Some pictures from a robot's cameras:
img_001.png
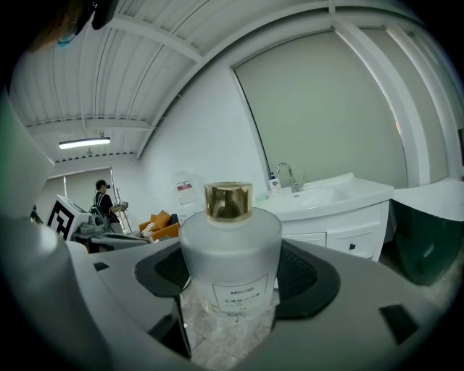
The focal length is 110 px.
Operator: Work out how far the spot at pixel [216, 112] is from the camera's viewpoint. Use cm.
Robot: 122.3
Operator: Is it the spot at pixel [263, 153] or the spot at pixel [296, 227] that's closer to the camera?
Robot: spot at pixel [296, 227]
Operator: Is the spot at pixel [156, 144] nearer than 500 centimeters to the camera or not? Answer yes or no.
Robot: yes
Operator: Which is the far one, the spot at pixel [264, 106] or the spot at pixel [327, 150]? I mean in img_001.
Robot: spot at pixel [264, 106]
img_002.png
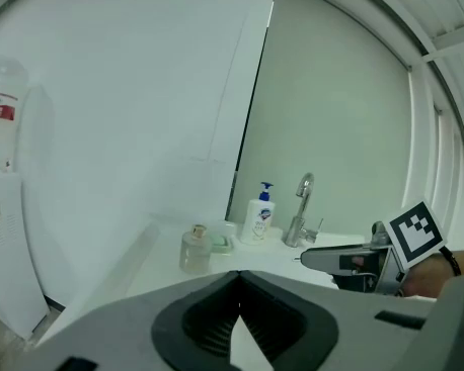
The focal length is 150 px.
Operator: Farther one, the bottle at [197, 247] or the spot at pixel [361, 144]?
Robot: spot at pixel [361, 144]
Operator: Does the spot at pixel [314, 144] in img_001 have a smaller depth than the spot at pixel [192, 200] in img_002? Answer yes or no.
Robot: no
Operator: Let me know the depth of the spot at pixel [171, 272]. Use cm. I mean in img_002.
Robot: 28.2
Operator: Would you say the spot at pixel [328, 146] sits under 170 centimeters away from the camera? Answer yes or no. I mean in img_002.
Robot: yes
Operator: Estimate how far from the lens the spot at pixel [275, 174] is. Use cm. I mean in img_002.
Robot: 69.1
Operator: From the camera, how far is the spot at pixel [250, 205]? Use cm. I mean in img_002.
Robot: 45.4
